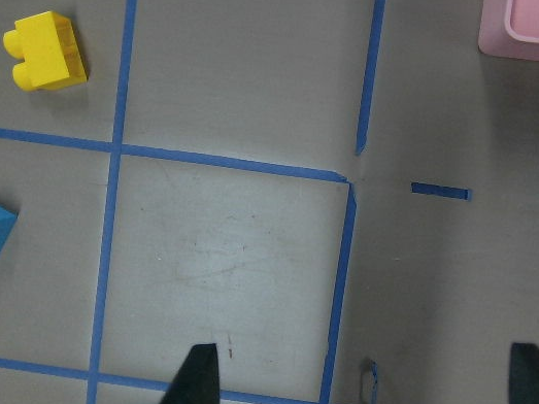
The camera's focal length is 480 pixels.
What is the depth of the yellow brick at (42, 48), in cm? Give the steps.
Real size ≈ 6.8 cm
Opposite edges: (33, 16), (54, 90)
Size in pixels = √((54 - 33)² + (90 - 16)²) = 77 px
Depth = focal length · real size / size in pixels = 480 · 6.8 / 77 = 42.4 cm
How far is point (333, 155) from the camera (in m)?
0.48
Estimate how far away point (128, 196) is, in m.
0.48
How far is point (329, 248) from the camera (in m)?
0.48
